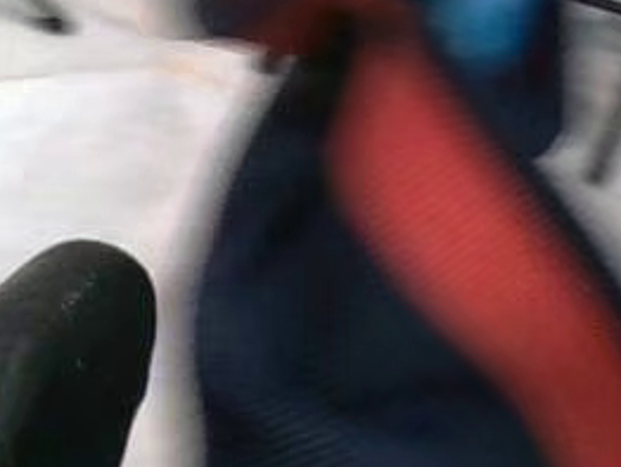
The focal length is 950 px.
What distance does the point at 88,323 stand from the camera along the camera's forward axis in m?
0.083

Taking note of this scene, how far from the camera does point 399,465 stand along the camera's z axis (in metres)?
0.105

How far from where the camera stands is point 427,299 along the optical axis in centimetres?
10.6

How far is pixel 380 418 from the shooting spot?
0.350 ft

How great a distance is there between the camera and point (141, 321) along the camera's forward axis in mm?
100
